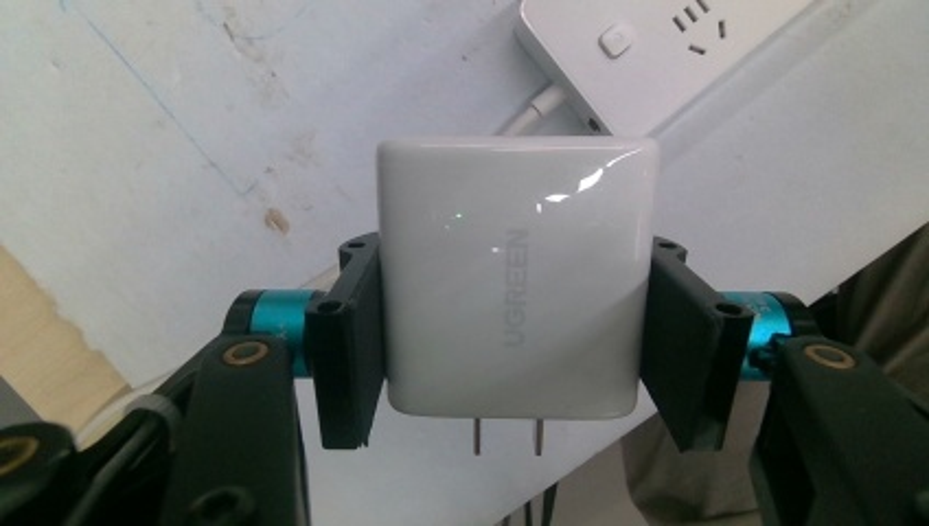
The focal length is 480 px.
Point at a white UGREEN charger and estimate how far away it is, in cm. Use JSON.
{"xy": [518, 213], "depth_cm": 8.9}
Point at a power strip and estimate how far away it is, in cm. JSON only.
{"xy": [634, 53], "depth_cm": 21.6}
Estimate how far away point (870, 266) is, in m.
0.411
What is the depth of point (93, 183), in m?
0.271
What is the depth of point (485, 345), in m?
0.095
